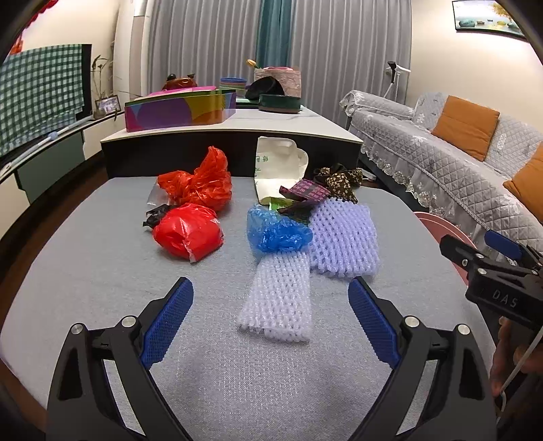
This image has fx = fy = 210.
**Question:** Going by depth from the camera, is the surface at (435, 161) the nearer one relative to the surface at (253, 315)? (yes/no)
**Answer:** No

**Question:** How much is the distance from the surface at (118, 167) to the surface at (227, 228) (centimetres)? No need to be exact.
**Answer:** 34 cm

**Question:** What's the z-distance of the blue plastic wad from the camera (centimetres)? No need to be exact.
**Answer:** 22 cm

